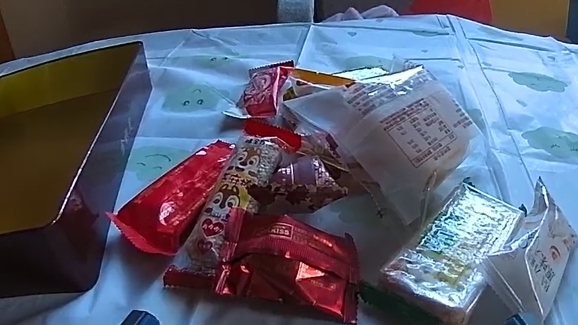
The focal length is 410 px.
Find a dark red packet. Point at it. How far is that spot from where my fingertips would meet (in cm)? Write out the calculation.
Where the fingertips would meet: pixel (331, 306), depth: about 12.9 cm
Dark red packet: pixel (280, 259), depth: about 19.3 cm
Ahead = object depth - fingertip depth = 19.3 - 12.9 = 6.4 cm
Right of the fingertips: about -2.4 cm
Down from the fingertips: about -0.6 cm
Distance = sqrt(ahead^2 + right^2 + down^2) = sqrt(6.4^2 + (-2.4)^2 + (-0.6)^2) = 6.9 cm
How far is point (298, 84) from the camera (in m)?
0.301
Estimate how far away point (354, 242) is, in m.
0.233
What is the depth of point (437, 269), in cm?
19.7
